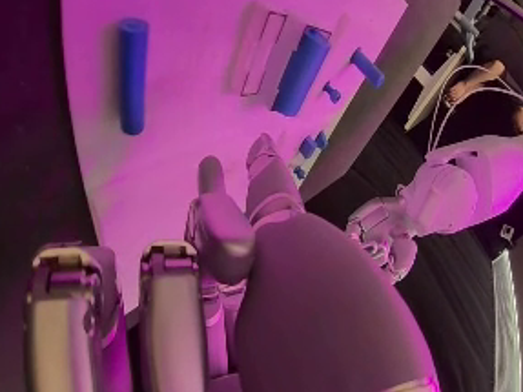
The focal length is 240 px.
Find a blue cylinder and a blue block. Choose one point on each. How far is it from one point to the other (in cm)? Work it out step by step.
Blue cylinder: pixel (132, 75), depth ≈ 9.9 cm
Blue block: pixel (299, 70), depth ≈ 17.5 cm
Difference across the image ≈ 9.9 cm
Depth difference = 17.5 − 9.9 = 7.6 cm
Total distance = √(difference across the image² + depth difference²) = √(9.9² + 7.6²) = 12.5 cm
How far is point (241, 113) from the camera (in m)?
0.207
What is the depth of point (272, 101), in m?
0.199
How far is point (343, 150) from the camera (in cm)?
59.7
